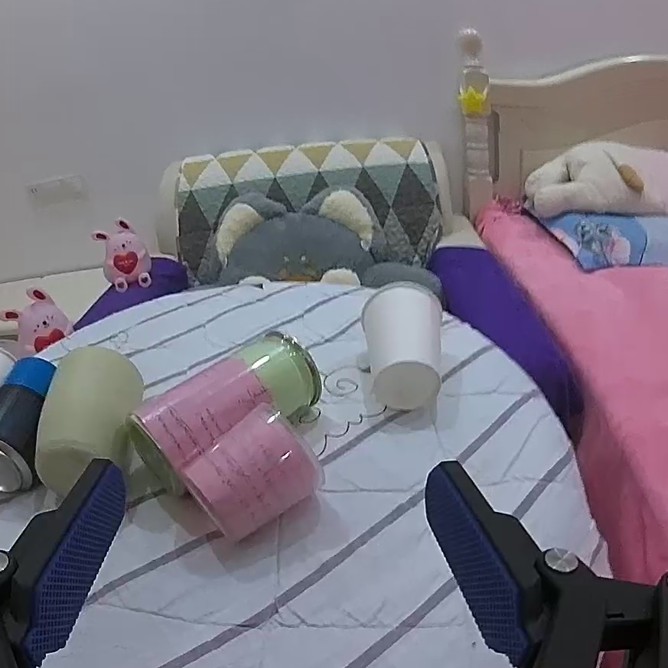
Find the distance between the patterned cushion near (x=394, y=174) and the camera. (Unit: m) 1.054 meters
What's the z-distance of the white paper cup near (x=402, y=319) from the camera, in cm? 35.4 centimeters
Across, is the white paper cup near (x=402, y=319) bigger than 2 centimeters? yes
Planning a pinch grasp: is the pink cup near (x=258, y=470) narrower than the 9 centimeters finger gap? yes
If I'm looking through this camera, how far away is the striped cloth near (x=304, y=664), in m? 0.190 meters
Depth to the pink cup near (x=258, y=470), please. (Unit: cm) 25.3 centimeters
